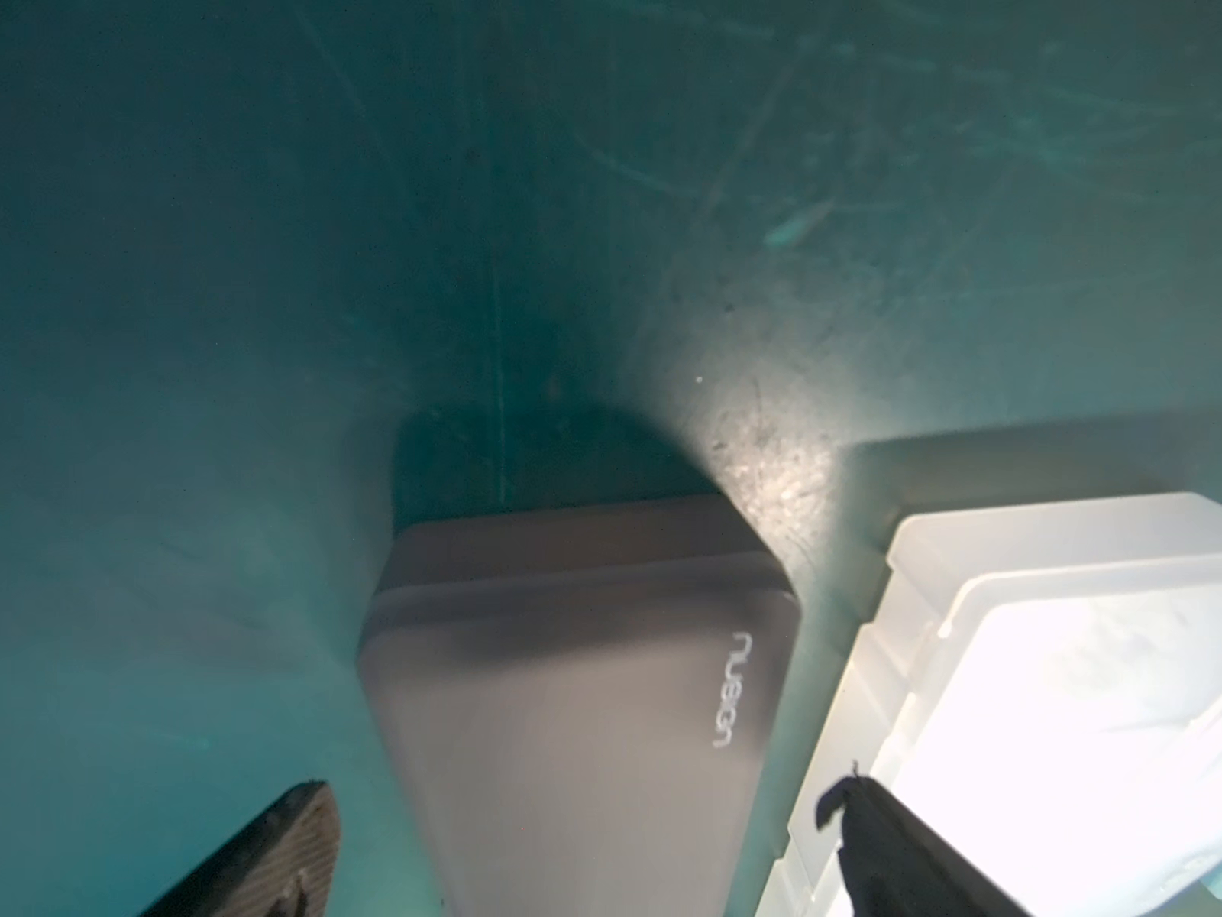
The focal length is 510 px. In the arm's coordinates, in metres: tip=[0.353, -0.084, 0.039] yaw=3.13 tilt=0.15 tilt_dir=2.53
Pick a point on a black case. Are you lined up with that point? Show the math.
Black case: pixel (580, 715)
Going straight down, the gripper lands at: (590, 778)
Error right in the image ~ -0.002 m
Error up in the image ~ 0.018 m
Image right, in the arm's axes = (cos(yaw), sin(yaw)) = (cos(3.13), sin(3.13)) = (-1.000, 0.012)
Image up, in the arm's axes = (-sin(yaw), cos(yaw)) = (-0.012, -1.000)
Move = error right * image right + error up * image up = -0.002 * (-1.000, 0.012) + 0.018 * (-0.012, -1.000) = (0.002, -0.018) m
Target = tip + move = (0.353, -0.084) + (0.002, -0.018) = (0.355, -0.102) m
Length of the move = sqrt(0.002**2 + (-0.018)**2) = 0.018 m
Lined up (within 0.02 m)? 0.018 < 0.02, so yes
